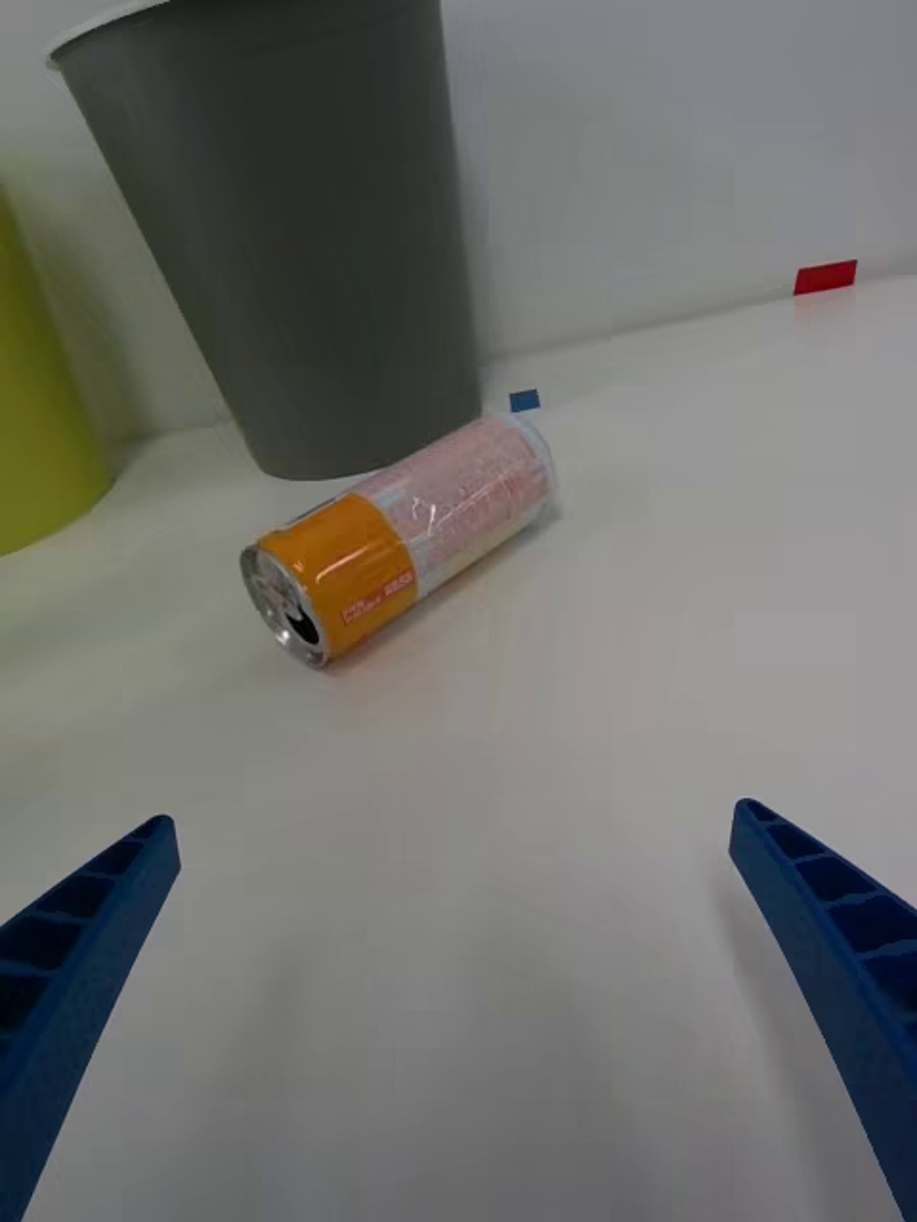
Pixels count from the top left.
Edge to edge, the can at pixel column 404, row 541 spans 2.0 in.
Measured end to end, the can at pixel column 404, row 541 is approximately 5.3 in.
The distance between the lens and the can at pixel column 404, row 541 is 10.9 in.
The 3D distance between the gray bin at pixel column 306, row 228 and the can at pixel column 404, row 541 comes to 7.5 in.
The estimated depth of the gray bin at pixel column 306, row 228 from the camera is 14.3 in.
